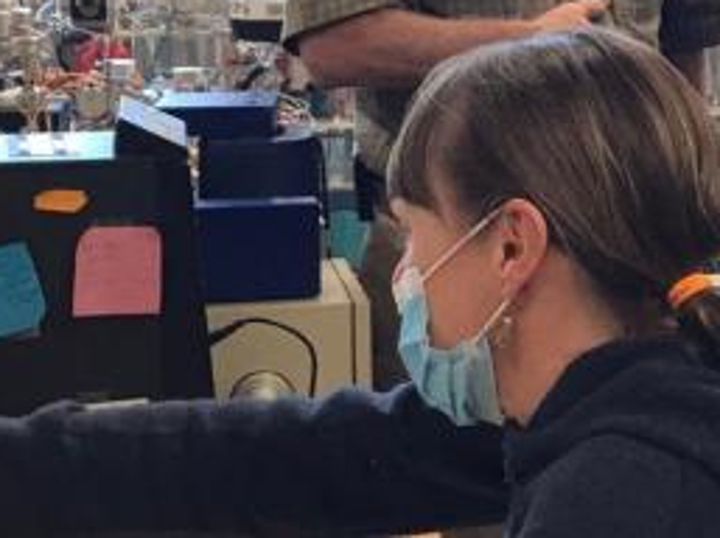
Operator: Estimate the distance from the camera to the blue surgical mask at (446, 365).
Robot: Roughly 1.54 m from the viewpoint.
